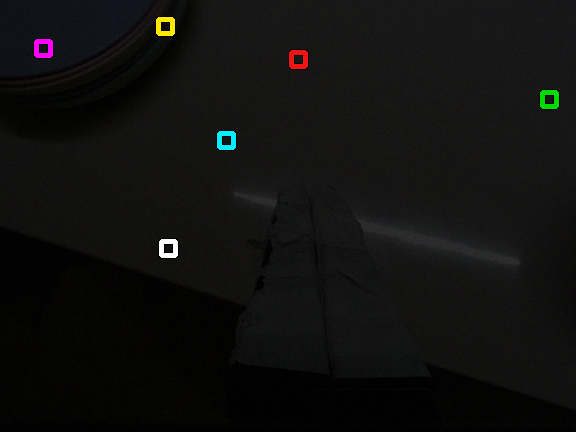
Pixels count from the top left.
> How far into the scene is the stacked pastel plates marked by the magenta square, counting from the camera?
277 mm
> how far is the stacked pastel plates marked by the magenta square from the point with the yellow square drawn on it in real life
91 mm
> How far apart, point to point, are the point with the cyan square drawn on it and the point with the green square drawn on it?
219 mm
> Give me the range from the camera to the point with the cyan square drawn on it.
280 mm
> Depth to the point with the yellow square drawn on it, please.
276 mm
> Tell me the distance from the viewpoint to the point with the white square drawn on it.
261 mm
